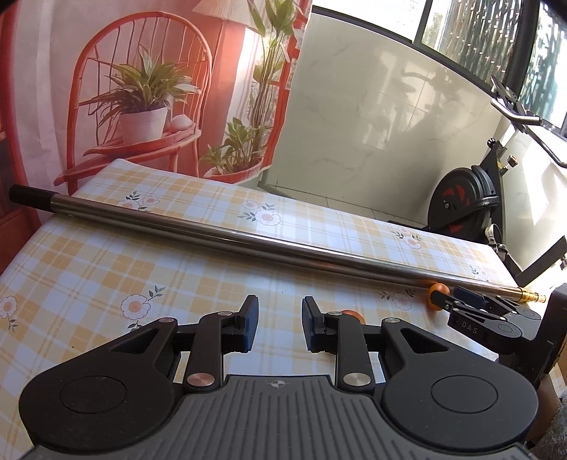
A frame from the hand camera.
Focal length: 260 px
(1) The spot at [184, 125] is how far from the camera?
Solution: About 661 mm from the camera.
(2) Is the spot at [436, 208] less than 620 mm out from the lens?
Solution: nope
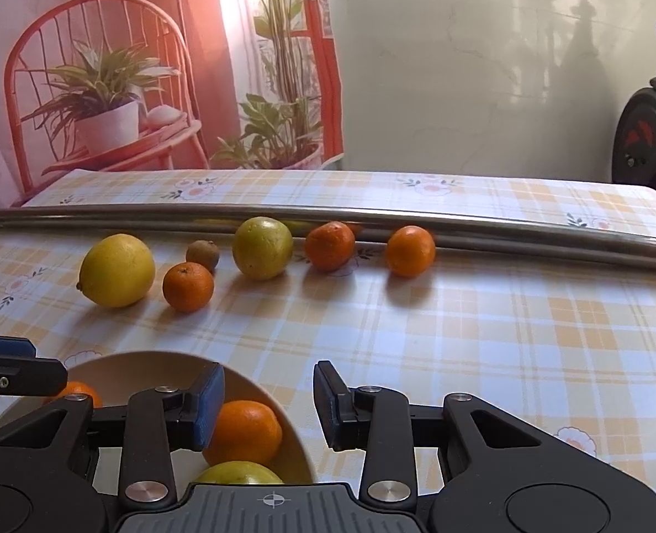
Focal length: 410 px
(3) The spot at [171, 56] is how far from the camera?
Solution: About 759 mm from the camera.
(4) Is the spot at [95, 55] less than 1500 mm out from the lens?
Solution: yep
